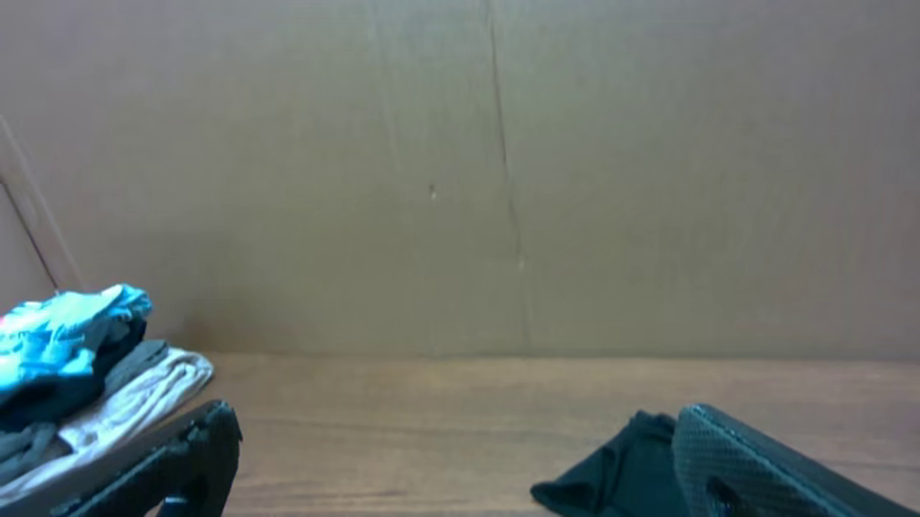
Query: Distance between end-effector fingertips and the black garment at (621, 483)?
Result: ~15.1in.
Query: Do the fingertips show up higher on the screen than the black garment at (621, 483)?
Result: Yes.
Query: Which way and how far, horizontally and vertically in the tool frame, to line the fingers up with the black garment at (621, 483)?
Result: Right 5.7in and down 11.1in.
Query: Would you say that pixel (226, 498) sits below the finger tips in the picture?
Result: Yes.
